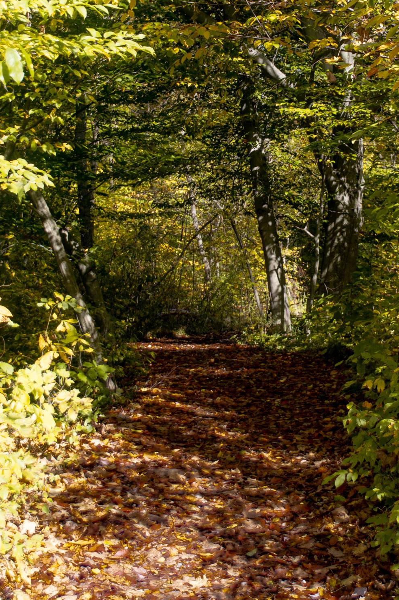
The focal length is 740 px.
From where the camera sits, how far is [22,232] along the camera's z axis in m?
8.44

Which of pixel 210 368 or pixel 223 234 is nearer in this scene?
pixel 210 368

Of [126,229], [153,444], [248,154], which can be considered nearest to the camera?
[153,444]

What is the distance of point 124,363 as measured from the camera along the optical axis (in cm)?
958

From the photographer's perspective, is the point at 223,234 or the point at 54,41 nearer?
the point at 54,41

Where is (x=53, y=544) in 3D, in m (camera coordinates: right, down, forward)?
(-0.95, 1.59, 5.39)

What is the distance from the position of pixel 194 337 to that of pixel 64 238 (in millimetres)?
6226

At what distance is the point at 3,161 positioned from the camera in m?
4.21

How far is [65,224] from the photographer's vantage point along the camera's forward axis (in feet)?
33.2

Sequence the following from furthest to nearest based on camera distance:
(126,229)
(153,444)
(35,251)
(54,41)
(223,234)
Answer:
(223,234) → (126,229) → (35,251) → (153,444) → (54,41)

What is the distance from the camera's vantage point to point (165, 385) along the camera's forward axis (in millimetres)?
9653

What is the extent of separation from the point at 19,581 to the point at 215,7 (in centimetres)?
869

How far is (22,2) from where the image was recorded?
3890 mm

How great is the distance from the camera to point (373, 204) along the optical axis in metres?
13.4

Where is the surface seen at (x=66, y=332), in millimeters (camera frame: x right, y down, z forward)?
(-1325, 296, 7772)

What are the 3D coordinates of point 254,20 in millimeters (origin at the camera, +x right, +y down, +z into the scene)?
(659, -3406, 8694)

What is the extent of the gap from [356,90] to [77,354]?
185 inches

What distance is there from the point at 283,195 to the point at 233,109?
1.83m

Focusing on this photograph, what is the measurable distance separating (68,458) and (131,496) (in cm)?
65

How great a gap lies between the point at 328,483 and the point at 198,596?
70.0 inches

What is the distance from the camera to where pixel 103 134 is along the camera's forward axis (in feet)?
35.2

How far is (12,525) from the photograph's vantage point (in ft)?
16.8

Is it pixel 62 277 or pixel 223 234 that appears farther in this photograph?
pixel 223 234
